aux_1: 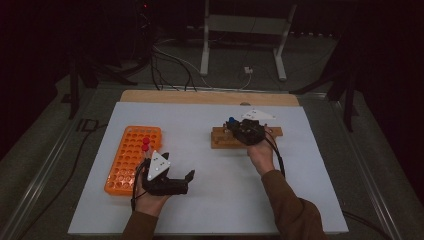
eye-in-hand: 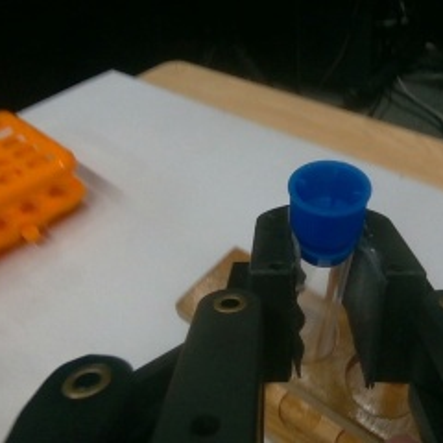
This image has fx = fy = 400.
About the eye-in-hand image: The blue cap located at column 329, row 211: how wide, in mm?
14 millimetres

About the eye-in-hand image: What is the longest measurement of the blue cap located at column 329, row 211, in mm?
21 millimetres

